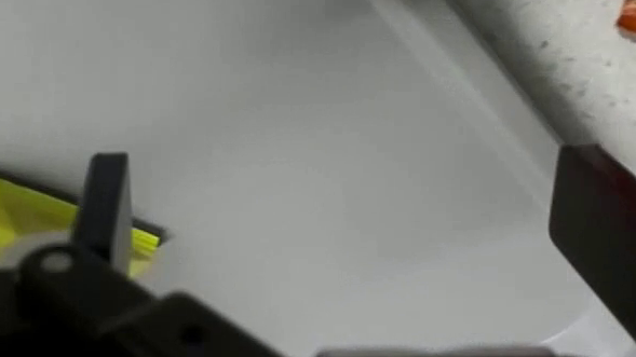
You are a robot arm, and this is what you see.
Question: How far apart, point to point, are point (591, 299) and point (81, 250)?
1. 58 millimeters 2. 121 millimeters 3. 255 millimeters
Answer: 3

Question: How far apart, point to point, are point (592, 71) and point (522, 43)?
1. 25 millimeters 2. 13 millimeters
Answer: 1

Question: How far apart, point to point, are point (184, 97) and point (622, 113)?
1. 138 millimeters 2. 69 millimeters
Answer: 1

Question: What's the distance to point (622, 113) from the camera position?
1. 265 millimeters 2. 401 millimeters
Answer: 1

